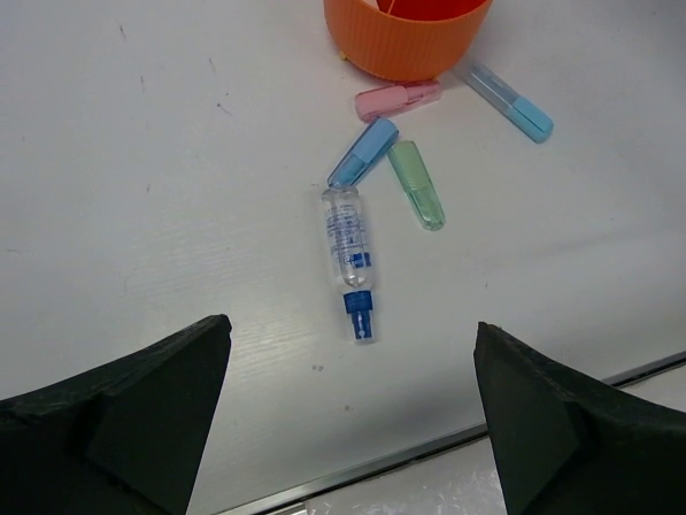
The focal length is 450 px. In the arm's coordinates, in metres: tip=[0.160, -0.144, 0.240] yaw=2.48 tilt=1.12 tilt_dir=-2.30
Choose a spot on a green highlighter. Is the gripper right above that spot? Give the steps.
Green highlighter: at (405, 155)
Spot straight below the gripper: (321, 365)
Offset right in the picture ≈ 0.069 m
Offset up in the picture ≈ 0.185 m
Picture right, in the arm's axes = (cos(yaw), sin(yaw)) = (cos(2.48), sin(2.48)) = (-0.789, 0.614)
Picture up, in the arm's axes = (-sin(yaw), cos(yaw)) = (-0.614, -0.789)
Move = offset right × picture right + offset up × picture up = 0.069 × (-0.789, 0.614) + 0.185 × (-0.614, -0.789) = (-0.168, -0.104) m
Goal = tip + move = (0.160, -0.144) + (-0.168, -0.104) = (-0.008, -0.248) m
Distance to move = √((-0.168)² + (-0.104)²) = 0.198 m
Lined up (within 0.02 m)? 0.198 ≥ 0.02, so no
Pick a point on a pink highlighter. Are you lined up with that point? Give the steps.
Pink highlighter: at (397, 98)
Spot straight below the gripper: (321, 365)
Offset right in the picture ≈ 0.062 m
Offset up in the picture ≈ 0.245 m
Picture right, in the arm's axes = (cos(yaw), sin(yaw)) = (cos(2.48), sin(2.48)) = (-0.789, 0.614)
Picture up, in the arm's axes = (-sin(yaw), cos(yaw)) = (-0.614, -0.789)
Move = offset right × picture right + offset up × picture up = 0.062 × (-0.789, 0.614) + 0.245 × (-0.614, -0.789) = (-0.199, -0.155) m
Goal = tip + move = (0.160, -0.144) + (-0.199, -0.155) = (-0.039, -0.299) m
Distance to move = √((-0.199)² + (-0.155)²) = 0.252 m
Lined up (within 0.02 m)? 0.252 ≥ 0.02, so no
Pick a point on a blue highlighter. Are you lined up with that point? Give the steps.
Blue highlighter: at (534, 123)
Spot straight below the gripper: (321, 365)
Offset right in the picture ≈ 0.193 m
Offset up in the picture ≈ 0.226 m
Picture right, in the arm's axes = (cos(yaw), sin(yaw)) = (cos(2.48), sin(2.48)) = (-0.789, 0.614)
Picture up, in the arm's axes = (-sin(yaw), cos(yaw)) = (-0.614, -0.789)
Move = offset right × picture right + offset up × picture up = 0.193 × (-0.789, 0.614) + 0.226 × (-0.614, -0.789) = (-0.291, -0.060) m
Goal = tip + move = (0.160, -0.144) + (-0.291, -0.060) = (-0.131, -0.204) m
Distance to move = √((-0.291)² + (-0.060)²) = 0.297 m
Lined up (within 0.02 m)? 0.297 ≥ 0.02, so no
